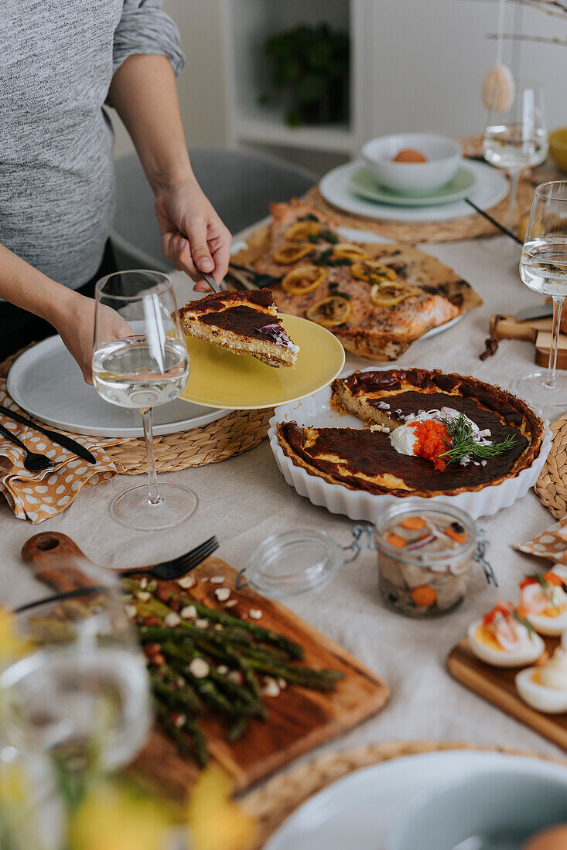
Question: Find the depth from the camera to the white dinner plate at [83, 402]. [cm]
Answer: 133 cm

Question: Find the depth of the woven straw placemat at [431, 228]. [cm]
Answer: 177 cm

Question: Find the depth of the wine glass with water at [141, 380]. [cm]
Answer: 109 cm

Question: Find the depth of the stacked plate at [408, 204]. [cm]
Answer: 182 cm

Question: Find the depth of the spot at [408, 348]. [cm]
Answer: 145 cm

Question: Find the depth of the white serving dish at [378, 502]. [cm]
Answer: 112 cm

